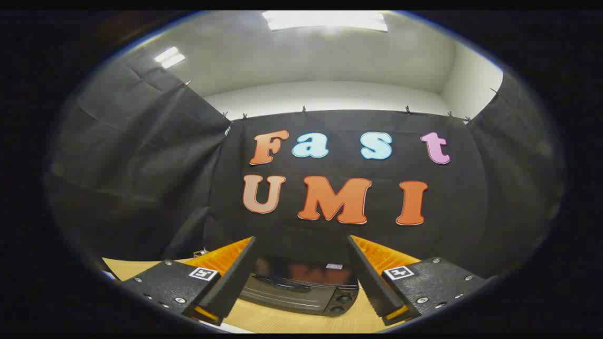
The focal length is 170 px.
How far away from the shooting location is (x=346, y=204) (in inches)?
33.98

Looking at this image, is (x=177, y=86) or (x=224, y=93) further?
(x=224, y=93)

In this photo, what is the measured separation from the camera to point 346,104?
1895 millimetres

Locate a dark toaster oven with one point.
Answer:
(299, 291)

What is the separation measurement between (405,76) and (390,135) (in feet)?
5.791

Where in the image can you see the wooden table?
(273, 320)

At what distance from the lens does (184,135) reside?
907 mm

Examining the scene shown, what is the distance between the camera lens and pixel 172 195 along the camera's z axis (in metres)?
0.809

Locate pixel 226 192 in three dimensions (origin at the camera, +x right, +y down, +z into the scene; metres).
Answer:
(-0.502, 0.175, 1.074)

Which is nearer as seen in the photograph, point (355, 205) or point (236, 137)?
point (355, 205)

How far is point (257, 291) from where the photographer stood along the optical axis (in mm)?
391

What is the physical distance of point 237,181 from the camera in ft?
3.588

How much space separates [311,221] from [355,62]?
7.297 ft

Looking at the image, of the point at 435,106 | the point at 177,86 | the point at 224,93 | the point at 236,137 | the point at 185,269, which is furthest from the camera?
the point at 224,93

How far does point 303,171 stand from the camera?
39.53 inches

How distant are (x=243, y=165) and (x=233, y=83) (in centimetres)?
203.4

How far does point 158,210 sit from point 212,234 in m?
0.416

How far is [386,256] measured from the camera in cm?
9.3

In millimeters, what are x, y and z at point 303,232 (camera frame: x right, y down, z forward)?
(9, 387, 870)
